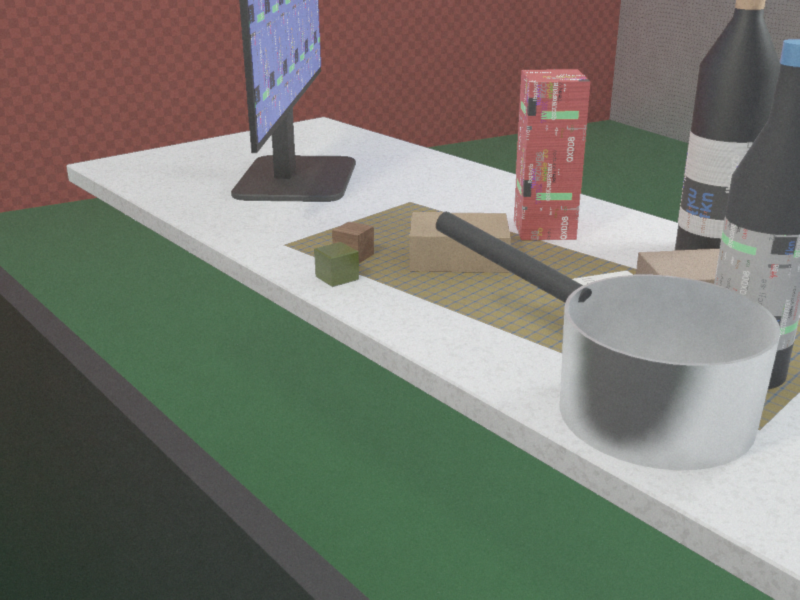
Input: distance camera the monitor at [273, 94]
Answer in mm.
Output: Approximately 1173 mm
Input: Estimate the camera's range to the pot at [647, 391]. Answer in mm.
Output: Approximately 660 mm
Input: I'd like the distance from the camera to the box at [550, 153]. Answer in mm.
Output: Approximately 1090 mm
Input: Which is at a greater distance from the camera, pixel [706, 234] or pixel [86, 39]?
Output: Pixel [86, 39]
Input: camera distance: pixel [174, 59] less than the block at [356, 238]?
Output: No
